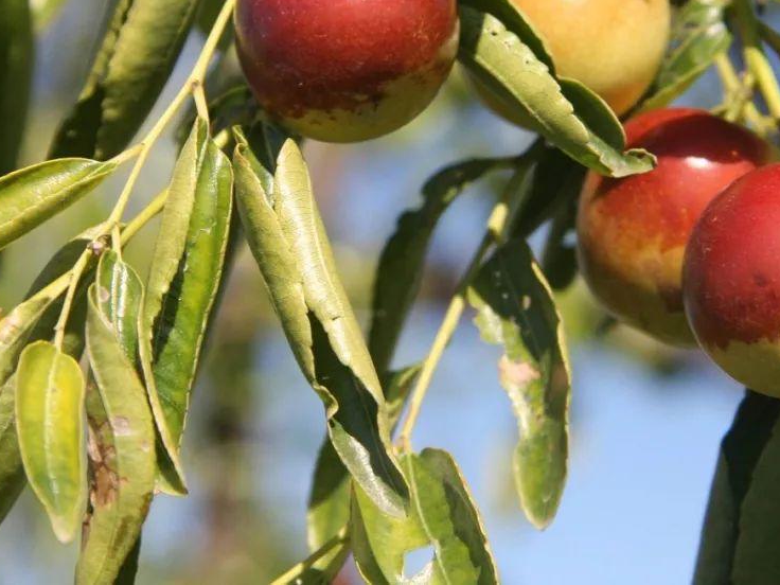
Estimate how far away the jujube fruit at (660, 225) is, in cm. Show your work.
Opposite edges: (704, 110), (618, 319)
Physical span ≈ 3.1 cm
Span in the image = sqrt((704 - 618)^2 + (319 - 110)^2) = 226 px
Focal length ≈ 4940 px
Distance from the camera = focal length * physical span / span in the image = 4940 * 3.1 / 226 = 67.8 cm
